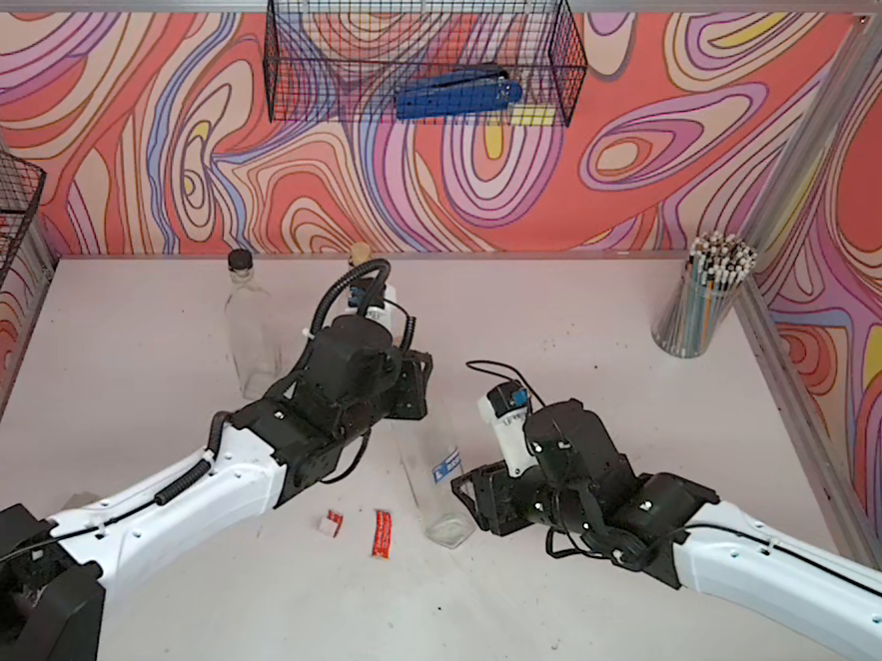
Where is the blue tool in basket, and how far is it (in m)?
(459, 93), 0.829 m
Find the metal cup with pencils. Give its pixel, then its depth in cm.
(718, 262), 96.8 cm
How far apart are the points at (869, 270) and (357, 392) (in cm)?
76.2
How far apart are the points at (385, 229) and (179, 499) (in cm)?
79.6
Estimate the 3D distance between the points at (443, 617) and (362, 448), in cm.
26.9
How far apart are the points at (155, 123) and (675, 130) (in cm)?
77.4
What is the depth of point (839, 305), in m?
1.033
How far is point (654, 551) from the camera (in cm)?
58.3
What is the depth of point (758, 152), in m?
1.119
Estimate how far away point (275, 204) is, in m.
1.182
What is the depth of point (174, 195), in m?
1.170
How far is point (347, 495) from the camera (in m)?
0.954
